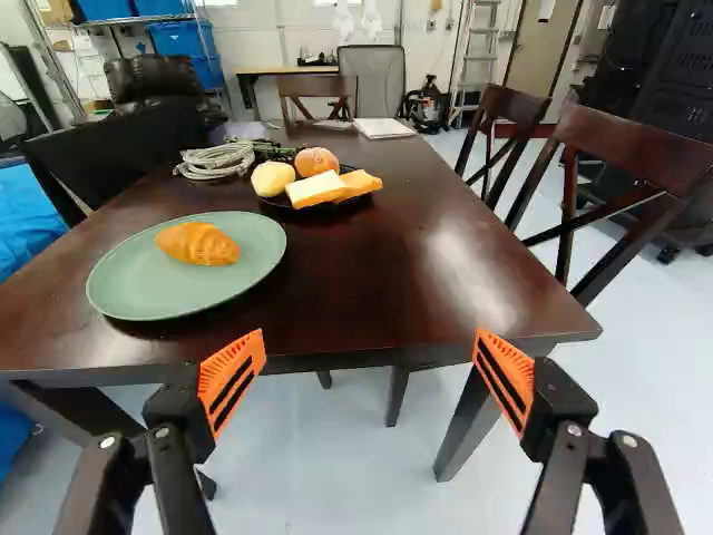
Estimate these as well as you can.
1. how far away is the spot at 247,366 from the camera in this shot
roughly 16.0 cm
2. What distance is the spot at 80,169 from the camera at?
roughly 55.0 cm
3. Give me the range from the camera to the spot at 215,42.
roughly 298.9 cm
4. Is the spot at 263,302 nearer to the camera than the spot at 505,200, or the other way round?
the spot at 263,302
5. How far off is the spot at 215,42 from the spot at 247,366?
roughly 429.1 cm
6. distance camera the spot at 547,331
roughly 29.7 cm
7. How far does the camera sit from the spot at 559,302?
roughly 33.0 cm
